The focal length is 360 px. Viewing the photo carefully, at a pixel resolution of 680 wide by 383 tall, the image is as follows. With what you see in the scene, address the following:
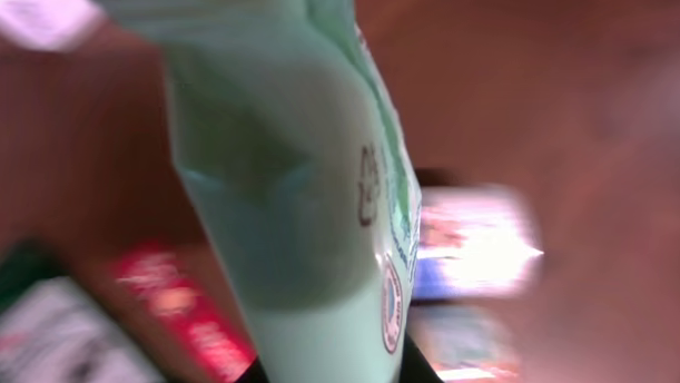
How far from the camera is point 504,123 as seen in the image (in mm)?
317

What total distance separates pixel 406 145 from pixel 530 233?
0.12 meters

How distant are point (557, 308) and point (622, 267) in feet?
0.23

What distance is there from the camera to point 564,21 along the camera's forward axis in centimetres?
34.5

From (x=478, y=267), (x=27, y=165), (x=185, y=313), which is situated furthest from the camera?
(x=27, y=165)

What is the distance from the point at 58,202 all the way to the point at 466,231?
30.0cm

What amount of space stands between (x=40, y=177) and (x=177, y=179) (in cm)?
10.5

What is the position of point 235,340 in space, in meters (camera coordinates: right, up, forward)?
(-0.075, -0.106, 0.256)

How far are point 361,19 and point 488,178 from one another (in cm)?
18.1

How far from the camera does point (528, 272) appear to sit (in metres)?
0.29

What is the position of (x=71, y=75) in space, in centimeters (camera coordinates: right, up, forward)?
(-22.3, 9.7, 29.8)

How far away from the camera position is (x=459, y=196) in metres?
0.24

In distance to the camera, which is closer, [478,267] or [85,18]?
[478,267]

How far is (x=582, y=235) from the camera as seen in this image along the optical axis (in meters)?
0.30

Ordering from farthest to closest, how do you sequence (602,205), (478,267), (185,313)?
(602,205) > (185,313) > (478,267)

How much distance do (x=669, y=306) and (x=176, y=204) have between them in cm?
40.6

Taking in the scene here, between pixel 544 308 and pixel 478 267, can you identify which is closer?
pixel 478 267

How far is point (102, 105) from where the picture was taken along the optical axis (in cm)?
29.4

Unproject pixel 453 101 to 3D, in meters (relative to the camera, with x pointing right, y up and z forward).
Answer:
(0.100, 0.079, 0.318)

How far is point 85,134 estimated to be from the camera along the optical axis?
288mm

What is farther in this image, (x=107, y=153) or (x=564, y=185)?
(x=564, y=185)

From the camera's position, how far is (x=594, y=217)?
0.30m

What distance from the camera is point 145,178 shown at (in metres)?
0.28
